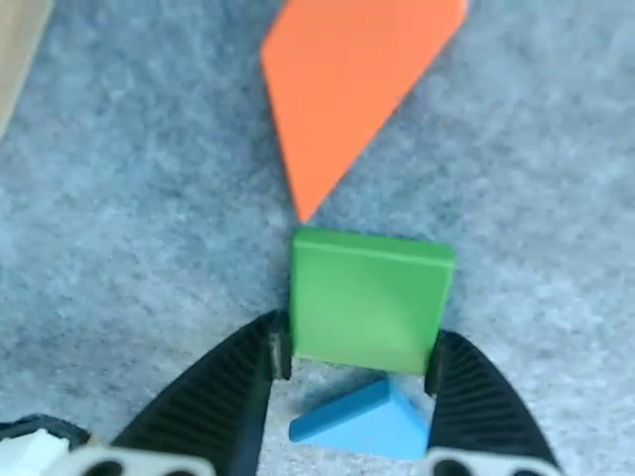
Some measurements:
the orange parallelogram at [353, 79]/the light-blue triangle at [359, 421] closer to camera = orange parallelogram
the point at [434, 278] distance to camera (centimeters) = 10.9
viewer distance to the green square at [368, 298] (centimeters) = 11.5
camera depth of the point at [335, 91] (centimeters) = 8.7
distance between the light-blue triangle at [359, 421] and the orange parallelogram at [353, 79] (centimeters) = 10.8
depth reading for the point at [214, 319] (centimeters) = 13.7
lens-to-point at [522, 19] distance (centimeters) = 8.2
